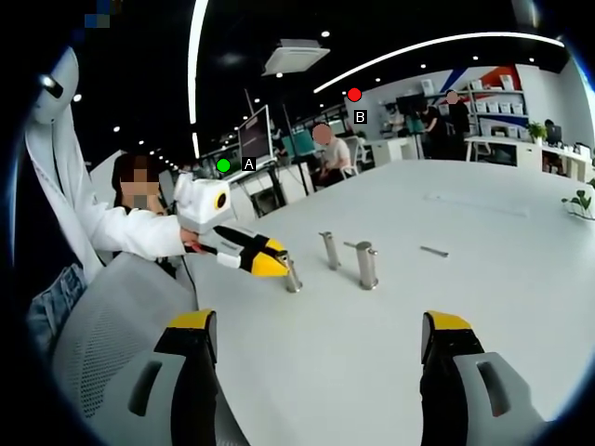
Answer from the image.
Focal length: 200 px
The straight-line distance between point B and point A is 4.126 m.
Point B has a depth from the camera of 4.609 m.
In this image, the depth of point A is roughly 4.496 m.
